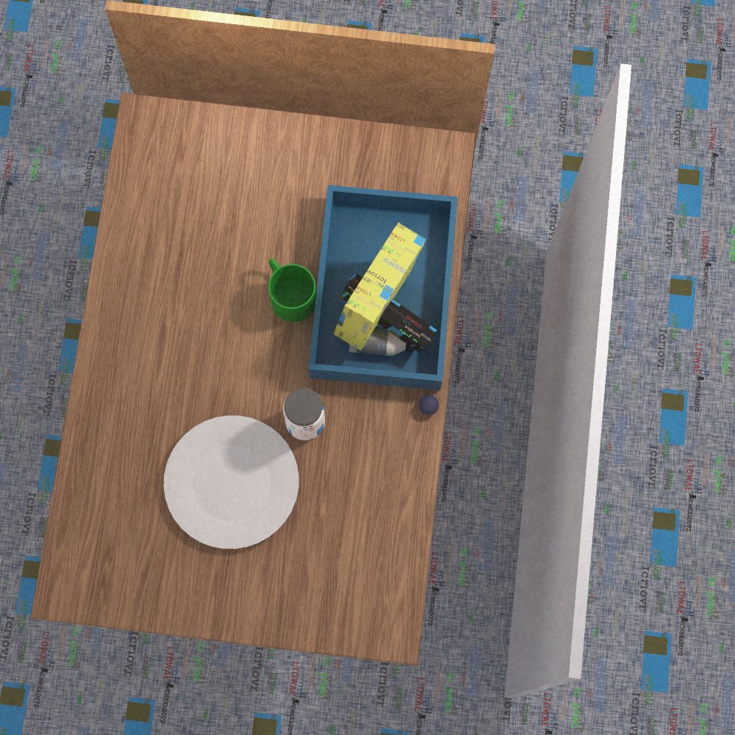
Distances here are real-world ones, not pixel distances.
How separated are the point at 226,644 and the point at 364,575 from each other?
79.6 cm

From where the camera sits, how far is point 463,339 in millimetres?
3730

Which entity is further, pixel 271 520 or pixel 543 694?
pixel 543 694

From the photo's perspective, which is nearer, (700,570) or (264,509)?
(264,509)

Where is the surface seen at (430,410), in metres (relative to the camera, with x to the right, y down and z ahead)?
(0.122, 0.084, 2.910)

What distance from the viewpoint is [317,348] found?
2.940 m

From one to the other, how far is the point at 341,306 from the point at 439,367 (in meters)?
0.250

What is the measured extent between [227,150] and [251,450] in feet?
2.077

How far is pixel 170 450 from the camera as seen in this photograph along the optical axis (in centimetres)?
292.1

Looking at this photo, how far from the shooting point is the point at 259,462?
291.3cm

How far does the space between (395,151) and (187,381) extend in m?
0.639

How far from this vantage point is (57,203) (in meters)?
3.809

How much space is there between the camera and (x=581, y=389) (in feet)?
9.029

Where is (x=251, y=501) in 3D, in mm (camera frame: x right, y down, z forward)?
(-224, 260, 2894)

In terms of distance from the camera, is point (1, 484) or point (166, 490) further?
point (1, 484)

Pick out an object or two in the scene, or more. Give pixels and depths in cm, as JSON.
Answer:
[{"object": "plate", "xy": [231, 482], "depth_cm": 290.3}, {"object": "mug", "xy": [292, 291], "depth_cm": 299.9}]

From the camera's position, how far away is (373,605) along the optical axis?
285.1 cm

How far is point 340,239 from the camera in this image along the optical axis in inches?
119.18
